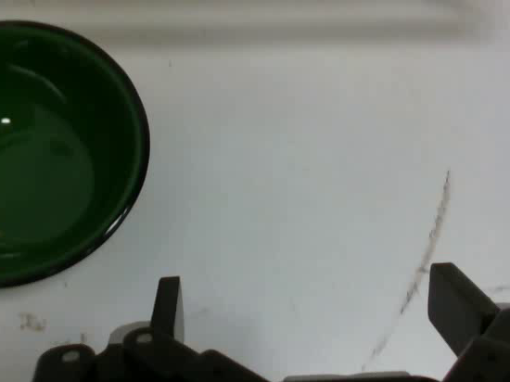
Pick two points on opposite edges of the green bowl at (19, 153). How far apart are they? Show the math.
True span ≈ 14.1 cm
Opposite edges: (33, 22), (33, 281)
Span in pixels = 281 − 22 = 259 px
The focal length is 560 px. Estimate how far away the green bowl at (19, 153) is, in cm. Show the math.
Distance from the camera = focal length × true span ÷ span in pixels = 560 × 14.1 ÷ 259 = 30.5 cm
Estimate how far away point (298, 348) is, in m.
0.319
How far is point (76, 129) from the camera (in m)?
0.336
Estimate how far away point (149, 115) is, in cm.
35.9
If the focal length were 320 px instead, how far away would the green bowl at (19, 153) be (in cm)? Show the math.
Distance from the camera = focal length × true span ÷ span in pixels = 320 × 14.1 ÷ 259 = 17.4 cm
